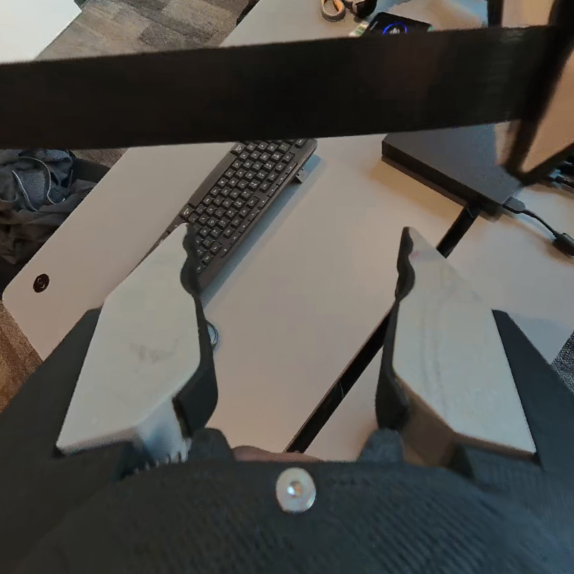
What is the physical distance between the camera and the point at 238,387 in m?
0.485

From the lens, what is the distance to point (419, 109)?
0.227 feet

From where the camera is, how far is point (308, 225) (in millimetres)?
506

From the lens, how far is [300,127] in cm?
7.1

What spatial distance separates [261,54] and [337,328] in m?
0.419

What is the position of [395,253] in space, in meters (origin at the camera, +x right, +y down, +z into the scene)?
(0.155, -0.052, 0.460)

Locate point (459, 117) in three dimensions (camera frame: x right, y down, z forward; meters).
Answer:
(0.039, -0.039, 0.070)

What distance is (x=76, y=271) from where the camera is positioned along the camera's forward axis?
61.6cm

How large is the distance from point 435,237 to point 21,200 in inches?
43.64

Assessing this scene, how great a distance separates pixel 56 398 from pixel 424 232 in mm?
463

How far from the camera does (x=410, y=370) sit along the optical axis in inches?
2.89

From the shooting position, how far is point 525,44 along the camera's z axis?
0.207 ft

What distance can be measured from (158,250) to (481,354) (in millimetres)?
97

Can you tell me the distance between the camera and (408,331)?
82 mm

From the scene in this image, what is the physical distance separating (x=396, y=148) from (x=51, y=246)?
25.17 inches

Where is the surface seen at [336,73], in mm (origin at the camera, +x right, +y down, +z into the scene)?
(11, -44, 65)

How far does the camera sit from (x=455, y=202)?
1.473ft

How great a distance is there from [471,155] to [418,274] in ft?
1.377
